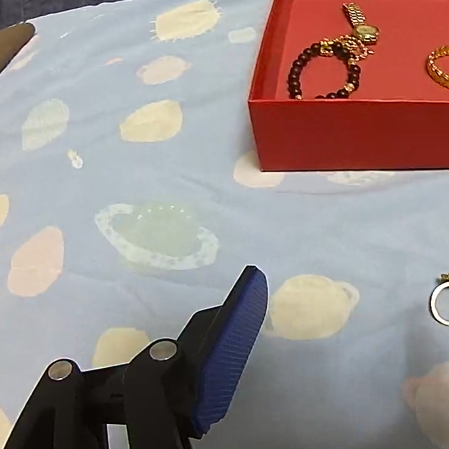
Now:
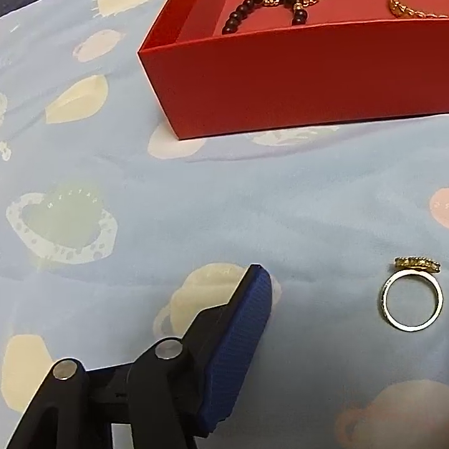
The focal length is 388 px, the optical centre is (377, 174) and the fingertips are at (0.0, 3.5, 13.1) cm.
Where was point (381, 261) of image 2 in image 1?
[430, 275]
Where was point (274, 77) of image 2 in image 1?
[353, 134]
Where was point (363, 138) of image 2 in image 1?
[414, 185]
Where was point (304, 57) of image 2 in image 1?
[372, 122]
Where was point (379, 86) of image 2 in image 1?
[429, 147]
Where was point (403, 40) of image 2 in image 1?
[445, 116]
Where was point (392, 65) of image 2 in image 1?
[442, 133]
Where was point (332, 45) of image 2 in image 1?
[394, 116]
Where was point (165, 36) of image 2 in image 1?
[258, 88]
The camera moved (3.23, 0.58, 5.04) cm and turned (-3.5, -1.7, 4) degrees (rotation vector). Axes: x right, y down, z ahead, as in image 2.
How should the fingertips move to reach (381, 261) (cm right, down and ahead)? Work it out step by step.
Match in image 1: (430, 275)
Lens distortion: small
Corrected for the turn = (430, 275) rotated by (3.5, 1.7, -4) degrees = (447, 246)
Shift in x = 447 − 381 = 66 px
Pixels from centre = 447 − 377 = 70 px
Depth = (focal length × move right − pixels from centre × move ahead) ÷ shift = (388 × 3.23 − 70 × 5.04) ÷ 66 = (1253.24 − 352.8) ÷ 66 = 900.44 ÷ 66 = 13.6 cm
Right of the camera = (x − centre x) × depth ÷ focal length = (381 − 377) × 13.6 ÷ 388 = 0.1 cm
Down from the camera = (y − centre y) × depth ÷ focal length = (261 − 174) × 13.6 ÷ 388 = 3.0 cm
Offset = (right, down, depth) − fingertips = (0.1, 3.0, 13.6) − (0.0, 3.5, 13.1) = (0.1, -0.5, 0.5) cm
Between the fingers? maybe
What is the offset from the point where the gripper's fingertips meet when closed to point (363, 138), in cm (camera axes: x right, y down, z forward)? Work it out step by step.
Match in image 1: (414, 185)
Lens distortion: small
Corrected for the turn = (414, 185) rotated by (3.5, 1.7, -4) degrees = (426, 158)
Shift in x = 426 − 363 = 63 px
Pixels from centre = 426 − 377 = 49 px
Depth = (focal length × move right − pixels from centre × move ahead) ÷ shift = (388 × 3.23 − 49 × 5.04) ÷ 63 = (1253.24 − 246.96) ÷ 63 = 1006.28 ÷ 63 = 16.0 cm
Right of the camera = (x − centre x) × depth ÷ focal length = (363 − 377) × 16.0 ÷ 388 = -0.6 cm
Down from the camera = (y − centre y) × depth ÷ focal length = (138 − 174) × 16.0 ÷ 388 = -1.5 cm
Offset = (right, down, depth) − fingertips = (-0.6, -1.5, 16.0) − (0.0, 3.5, 13.1) = (-0.6, -5.0, 2.9) cm
Between the fingers? no
